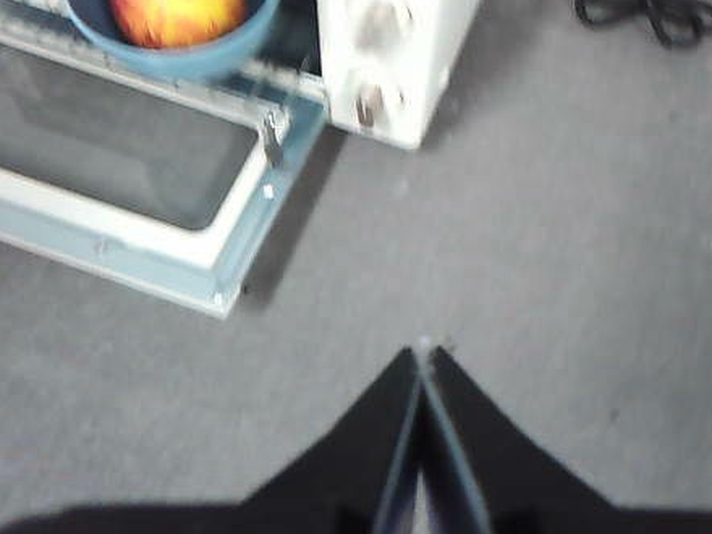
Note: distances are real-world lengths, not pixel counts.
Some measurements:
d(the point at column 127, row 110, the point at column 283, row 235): 15.1cm.
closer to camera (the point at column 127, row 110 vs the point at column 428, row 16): The point at column 428, row 16.
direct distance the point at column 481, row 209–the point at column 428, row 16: 16.9cm.
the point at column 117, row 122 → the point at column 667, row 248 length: 39.9cm.
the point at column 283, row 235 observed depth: 50.1cm.
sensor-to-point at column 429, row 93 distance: 45.6cm.
